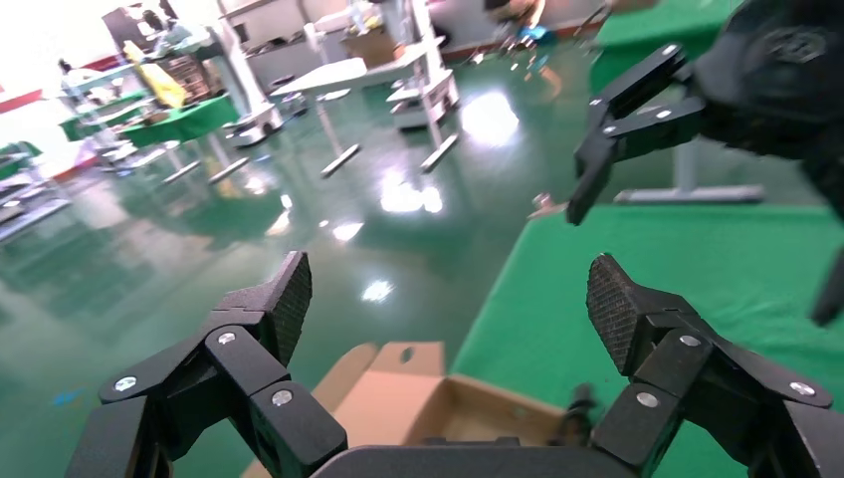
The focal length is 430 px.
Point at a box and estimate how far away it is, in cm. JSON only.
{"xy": [373, 47], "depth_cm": 294.4}
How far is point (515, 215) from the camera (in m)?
2.36
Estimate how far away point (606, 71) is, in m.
1.66
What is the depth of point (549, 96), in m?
3.66
